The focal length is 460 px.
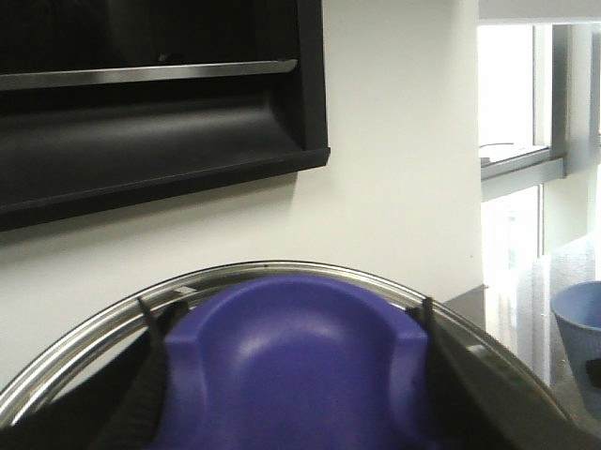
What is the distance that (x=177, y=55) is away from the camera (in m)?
0.49

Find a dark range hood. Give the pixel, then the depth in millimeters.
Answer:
(151, 123), 479 millimeters

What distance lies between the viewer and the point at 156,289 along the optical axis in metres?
0.18

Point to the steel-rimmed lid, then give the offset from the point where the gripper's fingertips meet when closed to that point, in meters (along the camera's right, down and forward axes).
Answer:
(236, 276), offset (-0.025, -0.005, 0.068)

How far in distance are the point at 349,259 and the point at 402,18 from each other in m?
0.36

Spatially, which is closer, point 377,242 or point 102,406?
point 102,406

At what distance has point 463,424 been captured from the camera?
0.08m

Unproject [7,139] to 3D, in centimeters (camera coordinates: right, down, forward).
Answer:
(-25.9, -5.9, 41.2)

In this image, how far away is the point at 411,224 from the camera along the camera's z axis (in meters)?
0.76

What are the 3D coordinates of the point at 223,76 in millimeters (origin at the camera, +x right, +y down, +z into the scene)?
(-82, -136, 485)

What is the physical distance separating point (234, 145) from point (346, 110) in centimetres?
20.5

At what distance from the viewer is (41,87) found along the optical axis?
404mm

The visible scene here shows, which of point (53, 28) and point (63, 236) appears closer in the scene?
point (53, 28)

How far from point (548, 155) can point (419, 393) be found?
69.91 inches

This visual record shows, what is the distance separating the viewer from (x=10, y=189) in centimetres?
41.0

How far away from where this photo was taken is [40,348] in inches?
19.22

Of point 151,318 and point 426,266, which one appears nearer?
point 151,318

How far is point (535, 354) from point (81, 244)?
61.5cm

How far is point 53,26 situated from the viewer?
42.3 cm
